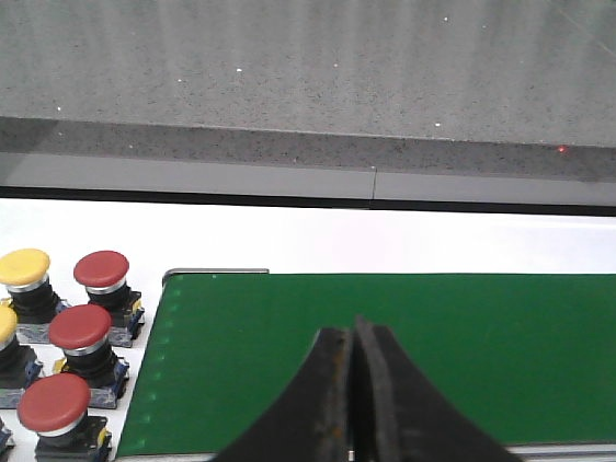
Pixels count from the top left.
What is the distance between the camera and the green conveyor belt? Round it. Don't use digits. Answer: Thirty-seven centimetres.
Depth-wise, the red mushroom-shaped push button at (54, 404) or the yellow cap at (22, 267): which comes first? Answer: The red mushroom-shaped push button.
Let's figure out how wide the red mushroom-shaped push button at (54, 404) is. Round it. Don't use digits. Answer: Four centimetres.
